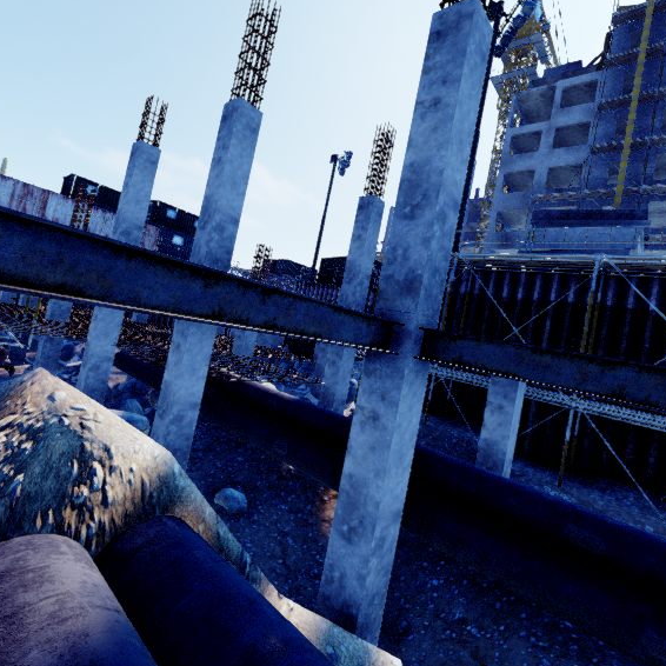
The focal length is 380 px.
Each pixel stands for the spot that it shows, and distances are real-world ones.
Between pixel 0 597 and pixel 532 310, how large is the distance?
1330 cm

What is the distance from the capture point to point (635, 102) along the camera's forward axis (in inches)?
1125

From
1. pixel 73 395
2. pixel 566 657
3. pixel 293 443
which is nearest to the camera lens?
pixel 73 395

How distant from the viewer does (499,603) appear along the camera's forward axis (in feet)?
19.3

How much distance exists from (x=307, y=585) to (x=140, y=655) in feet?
19.7

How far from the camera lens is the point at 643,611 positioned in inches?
174

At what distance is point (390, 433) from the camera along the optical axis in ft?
14.6

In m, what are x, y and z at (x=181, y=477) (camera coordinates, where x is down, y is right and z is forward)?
(1.48, -1.55, 4.00)

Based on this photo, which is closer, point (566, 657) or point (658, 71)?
point (566, 657)

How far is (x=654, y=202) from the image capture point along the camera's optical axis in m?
29.3

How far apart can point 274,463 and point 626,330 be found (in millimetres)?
10573

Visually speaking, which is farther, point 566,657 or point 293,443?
point 293,443

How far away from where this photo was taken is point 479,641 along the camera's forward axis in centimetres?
547

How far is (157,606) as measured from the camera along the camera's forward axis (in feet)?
8.70

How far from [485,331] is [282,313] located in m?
11.5

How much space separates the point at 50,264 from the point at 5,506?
7.37 ft

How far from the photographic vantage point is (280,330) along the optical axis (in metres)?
3.27

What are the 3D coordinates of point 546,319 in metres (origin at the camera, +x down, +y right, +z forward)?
(-0.45, 6.90, 11.94)

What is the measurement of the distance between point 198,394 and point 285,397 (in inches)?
81.9

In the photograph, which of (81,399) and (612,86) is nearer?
(81,399)

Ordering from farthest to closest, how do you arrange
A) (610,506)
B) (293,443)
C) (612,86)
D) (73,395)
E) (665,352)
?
(612,86) > (665,352) > (610,506) > (293,443) > (73,395)

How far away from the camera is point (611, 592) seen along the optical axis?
4656 millimetres

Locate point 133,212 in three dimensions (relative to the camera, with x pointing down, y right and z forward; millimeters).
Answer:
(-3581, -5880, 11151)
